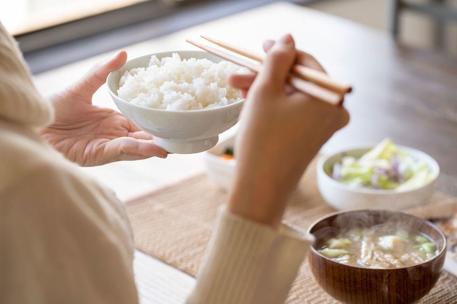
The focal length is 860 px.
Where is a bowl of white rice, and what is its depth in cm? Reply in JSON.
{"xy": [178, 98], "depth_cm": 72.7}
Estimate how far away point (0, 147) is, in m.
0.563
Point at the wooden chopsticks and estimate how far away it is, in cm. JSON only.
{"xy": [295, 78], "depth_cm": 64.0}
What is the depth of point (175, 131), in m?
0.737
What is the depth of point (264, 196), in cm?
61.7
